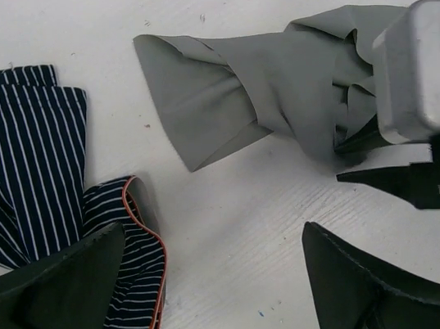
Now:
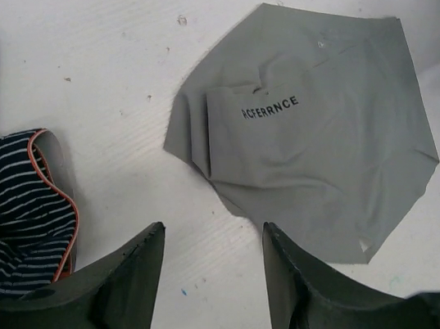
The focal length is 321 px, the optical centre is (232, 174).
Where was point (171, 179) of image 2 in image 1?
[244, 209]
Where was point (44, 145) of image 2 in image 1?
[134, 190]
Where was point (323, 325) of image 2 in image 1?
on the gripper
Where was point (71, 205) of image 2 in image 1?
[159, 241]
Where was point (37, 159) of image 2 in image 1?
[129, 203]
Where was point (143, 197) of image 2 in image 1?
[219, 228]
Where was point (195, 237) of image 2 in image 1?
[268, 262]
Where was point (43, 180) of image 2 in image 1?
[136, 223]
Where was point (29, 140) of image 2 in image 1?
[122, 189]
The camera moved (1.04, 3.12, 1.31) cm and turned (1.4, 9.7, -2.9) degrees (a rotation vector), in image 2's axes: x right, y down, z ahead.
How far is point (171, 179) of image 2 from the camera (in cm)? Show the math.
Match in image 1: (244, 209)
Lens distortion: small
With the camera's turn undone = (244, 209) rotated by (-1.4, -9.7, 2.9) degrees = (187, 216)
Parallax in y = 216 - 179 = 37 px
Pixels from centre = 216 - 174 = 42 px
Depth = (focal length * move down - pixels from centre * move ahead) / parallax = (321 * 3.12 - 42 * 1.31) / 37 = (1001.52 - 55.02) / 37 = 946.5 / 37 = 25.6 cm
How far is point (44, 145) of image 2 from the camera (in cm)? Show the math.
Match in image 1: (134, 190)
Lens distortion: small
With the camera's turn undone = (134, 190) rotated by (-1.4, -9.7, 2.9) degrees = (70, 193)
Parallax in y = 193 - 145 = 48 px
Pixels from centre = 193 - 174 = 19 px
Depth = (focal length * move down - pixels from centre * move ahead) / parallax = (321 * 3.12 - 19 * 1.31) / 48 = (1001.52 - 24.89) / 48 = 976.63 / 48 = 20.3 cm
